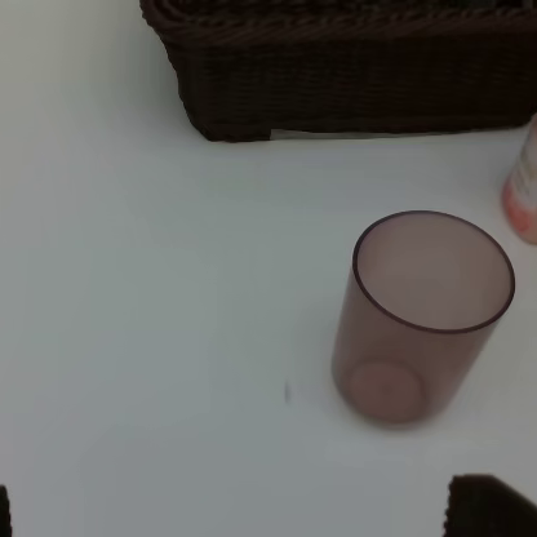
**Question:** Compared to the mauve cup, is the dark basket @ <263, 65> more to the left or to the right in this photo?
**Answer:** left

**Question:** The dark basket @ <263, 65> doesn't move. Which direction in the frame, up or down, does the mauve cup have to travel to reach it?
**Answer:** up

